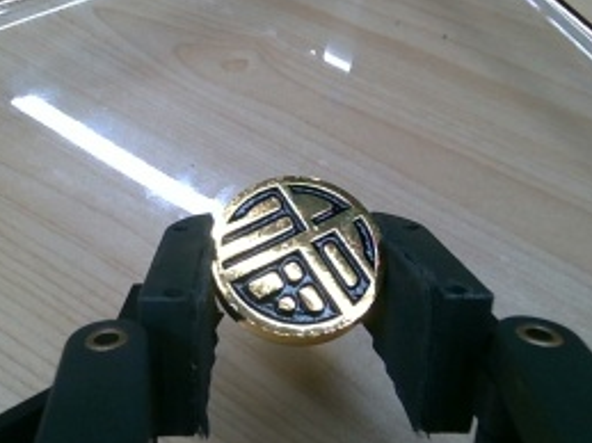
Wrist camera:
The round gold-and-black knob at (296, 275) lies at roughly 8.7 centimeters from the camera.
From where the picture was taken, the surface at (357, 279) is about 8.8 centimeters away.
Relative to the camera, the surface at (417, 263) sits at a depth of 8.2 centimeters.
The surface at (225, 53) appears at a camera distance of 17.7 centimeters.
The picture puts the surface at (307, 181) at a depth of 9.5 centimeters.
